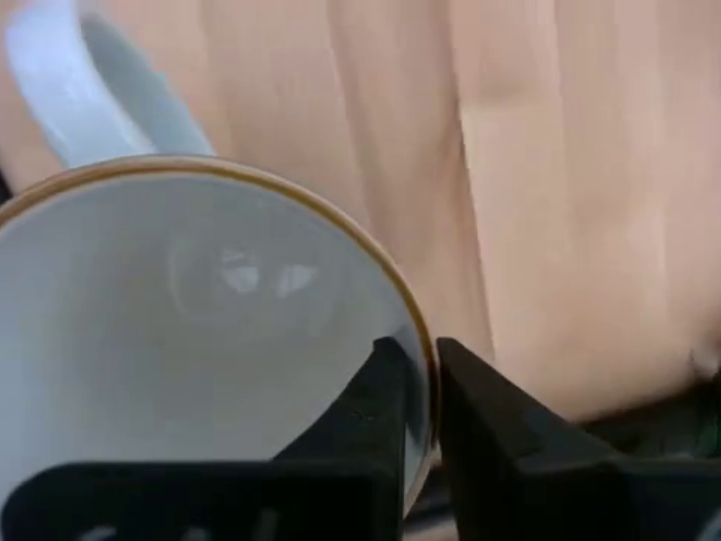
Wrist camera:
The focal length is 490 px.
- How far does the point at x=558, y=259 lie from the point of view of this shot in inches?
= 8.8
- How far does the point at x=424, y=519 lie from the point of view of this shot in inches?
= 8.9
- How far does the point at x=533, y=325 lie from the point of view of this shot in inches?
= 9.1
- How far does the point at x=538, y=409 lie from the point of view of this shot in inches?
= 2.8
- How far does the point at x=347, y=65 lie from the point of view of this shot in inches?
= 7.4
- How far does the point at x=467, y=38 lie from the point of view of this shot in inches?
= 7.6
- Report the depth value at the point at x=594, y=374. I need it in inches.
= 9.6
- Judging from the image, how far is the point at x=538, y=409 from the point at x=558, y=259 in inches?
= 6.6
